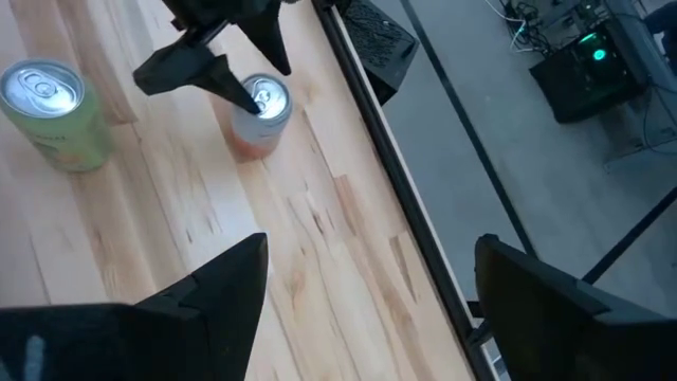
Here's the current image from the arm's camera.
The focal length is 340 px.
Q: in the gripper's own frame, how should the end effector translate to align with the can at (x=50, y=102)?
=> Left: 25.1cm and up: 2.8cm
Is the can at (x=50, y=102) still farther away than 8.8cm along the line the tool tip is pointing? (yes/no)
=> Yes
